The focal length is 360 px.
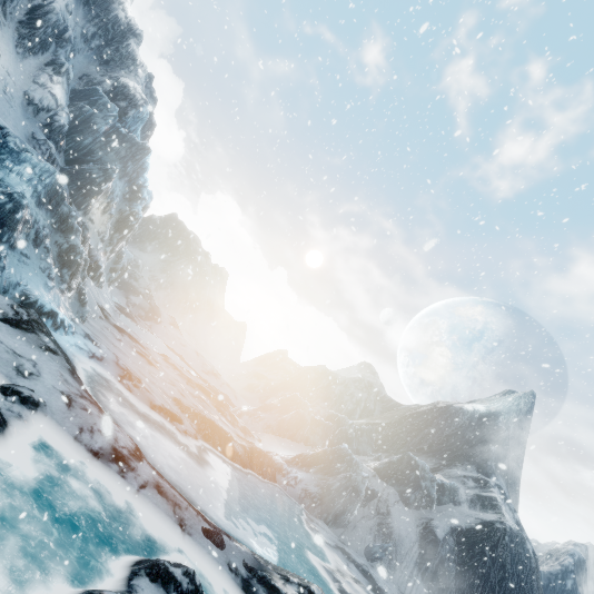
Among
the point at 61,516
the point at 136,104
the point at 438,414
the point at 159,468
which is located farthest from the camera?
the point at 438,414

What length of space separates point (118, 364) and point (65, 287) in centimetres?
485

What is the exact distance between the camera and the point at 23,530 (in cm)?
534

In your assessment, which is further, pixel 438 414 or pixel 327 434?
pixel 438 414

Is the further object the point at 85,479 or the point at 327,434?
the point at 327,434

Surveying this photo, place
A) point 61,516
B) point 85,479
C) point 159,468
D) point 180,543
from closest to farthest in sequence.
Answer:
point 61,516 → point 85,479 → point 180,543 → point 159,468

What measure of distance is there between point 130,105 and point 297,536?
131 feet

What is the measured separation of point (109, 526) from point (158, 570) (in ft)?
5.48

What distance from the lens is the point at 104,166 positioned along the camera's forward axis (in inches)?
1241

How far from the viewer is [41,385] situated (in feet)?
29.0

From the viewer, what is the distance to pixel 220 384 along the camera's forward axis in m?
65.2

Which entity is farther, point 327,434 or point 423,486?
point 327,434

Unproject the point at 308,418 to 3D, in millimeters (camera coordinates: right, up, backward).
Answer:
(1348, -15603, -45023)

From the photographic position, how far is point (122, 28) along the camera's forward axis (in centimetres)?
3778

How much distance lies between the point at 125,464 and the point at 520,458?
6275cm

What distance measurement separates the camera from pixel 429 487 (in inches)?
1392

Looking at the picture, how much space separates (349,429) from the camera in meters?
49.0

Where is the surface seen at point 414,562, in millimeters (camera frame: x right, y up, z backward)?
(9202, -21065, -28134)

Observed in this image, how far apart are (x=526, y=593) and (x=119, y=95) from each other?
189 ft

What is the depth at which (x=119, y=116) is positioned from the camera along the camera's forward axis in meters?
34.2

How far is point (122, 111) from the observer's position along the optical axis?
3483 centimetres

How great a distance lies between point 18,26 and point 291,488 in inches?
1582

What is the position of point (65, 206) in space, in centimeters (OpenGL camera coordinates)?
(-1254, 485, -1860)
